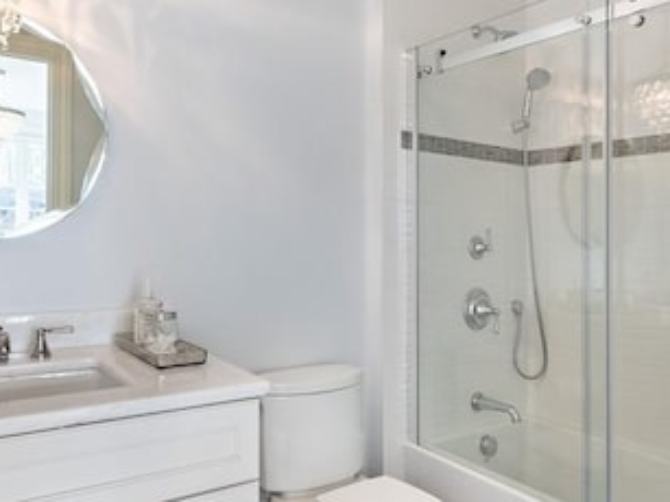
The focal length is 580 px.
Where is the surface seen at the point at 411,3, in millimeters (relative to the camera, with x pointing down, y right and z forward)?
(-948, 277, 2202)

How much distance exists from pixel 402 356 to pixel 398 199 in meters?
0.58

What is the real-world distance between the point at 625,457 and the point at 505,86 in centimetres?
131

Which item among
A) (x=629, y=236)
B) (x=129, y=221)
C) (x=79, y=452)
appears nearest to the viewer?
(x=79, y=452)

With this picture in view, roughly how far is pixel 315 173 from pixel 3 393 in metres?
1.17

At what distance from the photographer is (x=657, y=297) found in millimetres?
2154

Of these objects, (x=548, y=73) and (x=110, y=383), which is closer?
(x=110, y=383)

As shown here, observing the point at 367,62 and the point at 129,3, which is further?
the point at 367,62

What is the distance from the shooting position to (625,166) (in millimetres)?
2134

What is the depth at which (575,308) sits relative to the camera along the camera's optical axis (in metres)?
2.08

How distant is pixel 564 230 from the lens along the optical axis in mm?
2169

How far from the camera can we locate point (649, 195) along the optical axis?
215cm

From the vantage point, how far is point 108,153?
1.56 metres

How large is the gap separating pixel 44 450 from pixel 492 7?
7.79 ft

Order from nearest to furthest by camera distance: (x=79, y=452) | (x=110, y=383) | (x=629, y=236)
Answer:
(x=79, y=452), (x=110, y=383), (x=629, y=236)

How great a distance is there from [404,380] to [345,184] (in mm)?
755

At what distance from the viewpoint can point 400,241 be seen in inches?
85.4

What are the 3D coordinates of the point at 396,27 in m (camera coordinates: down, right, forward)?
(-0.83, 0.21, 2.14)

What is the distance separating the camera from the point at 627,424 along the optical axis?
7.01 ft

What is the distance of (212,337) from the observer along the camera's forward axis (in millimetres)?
1790

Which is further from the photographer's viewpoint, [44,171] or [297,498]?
[297,498]

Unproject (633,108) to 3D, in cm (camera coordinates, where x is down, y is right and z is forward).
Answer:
(-52, 105, 219)

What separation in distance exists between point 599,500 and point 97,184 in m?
1.64
